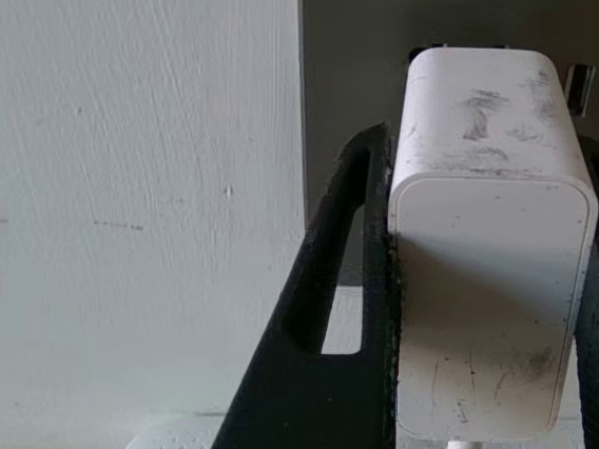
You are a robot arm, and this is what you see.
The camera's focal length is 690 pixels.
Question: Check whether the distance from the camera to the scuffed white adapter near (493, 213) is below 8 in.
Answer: Yes.

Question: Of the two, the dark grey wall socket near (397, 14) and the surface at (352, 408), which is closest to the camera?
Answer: surface at (352, 408)

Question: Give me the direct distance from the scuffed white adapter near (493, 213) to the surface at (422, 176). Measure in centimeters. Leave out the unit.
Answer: 1.1

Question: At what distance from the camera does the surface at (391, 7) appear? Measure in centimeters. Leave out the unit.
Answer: 13.8

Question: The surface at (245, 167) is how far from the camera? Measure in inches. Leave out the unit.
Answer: 7.0

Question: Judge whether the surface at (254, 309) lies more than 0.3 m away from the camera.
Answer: No.

